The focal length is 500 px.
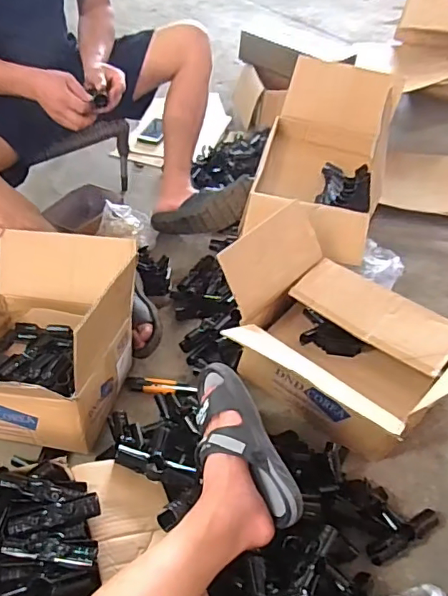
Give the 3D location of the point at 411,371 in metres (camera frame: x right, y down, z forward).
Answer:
(0.330, 0.151, 0.975)

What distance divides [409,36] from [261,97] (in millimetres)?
600

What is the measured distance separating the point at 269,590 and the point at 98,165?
1.428m

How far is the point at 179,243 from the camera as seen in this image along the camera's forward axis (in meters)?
1.411

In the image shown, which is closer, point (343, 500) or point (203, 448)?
point (203, 448)

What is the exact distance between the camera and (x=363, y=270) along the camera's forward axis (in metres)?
1.220

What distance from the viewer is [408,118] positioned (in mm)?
2066

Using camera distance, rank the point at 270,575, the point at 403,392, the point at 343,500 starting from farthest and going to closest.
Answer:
the point at 403,392 → the point at 343,500 → the point at 270,575

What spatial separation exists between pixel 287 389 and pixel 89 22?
3.584 feet

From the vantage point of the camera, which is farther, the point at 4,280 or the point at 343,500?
the point at 4,280

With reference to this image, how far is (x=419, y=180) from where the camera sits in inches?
66.48

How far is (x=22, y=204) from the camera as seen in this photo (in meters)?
1.095

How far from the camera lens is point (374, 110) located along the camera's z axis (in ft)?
4.728

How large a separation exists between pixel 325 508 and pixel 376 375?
329mm

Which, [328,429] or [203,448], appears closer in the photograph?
[203,448]

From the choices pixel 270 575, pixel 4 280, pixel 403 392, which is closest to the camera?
pixel 270 575

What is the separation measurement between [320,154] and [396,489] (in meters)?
0.899

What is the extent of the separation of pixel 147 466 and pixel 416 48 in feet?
6.146

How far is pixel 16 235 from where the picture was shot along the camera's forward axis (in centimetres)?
105.2

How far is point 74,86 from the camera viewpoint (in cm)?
115.0

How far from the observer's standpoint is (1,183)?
3.531ft

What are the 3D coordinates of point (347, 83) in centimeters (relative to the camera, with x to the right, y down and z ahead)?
(28.3, -50.5, 146.9)

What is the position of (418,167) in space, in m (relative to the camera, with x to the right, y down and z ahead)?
(0.553, -0.353, 1.744)
